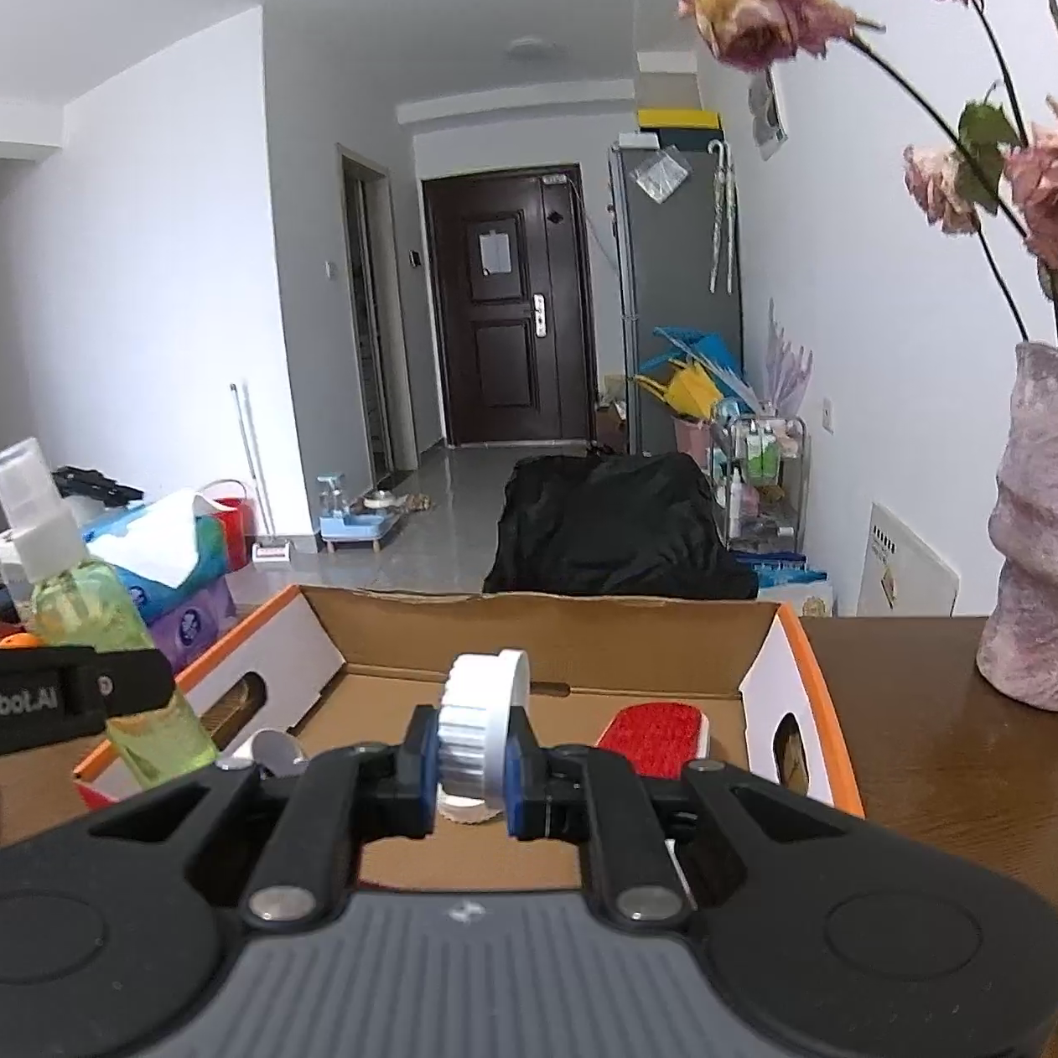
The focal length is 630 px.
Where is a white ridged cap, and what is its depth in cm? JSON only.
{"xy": [482, 688], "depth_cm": 12.8}
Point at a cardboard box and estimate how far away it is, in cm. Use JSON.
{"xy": [333, 666], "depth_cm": 43.7}
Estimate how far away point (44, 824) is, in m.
0.300
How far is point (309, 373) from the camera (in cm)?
279.5
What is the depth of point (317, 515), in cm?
290.9
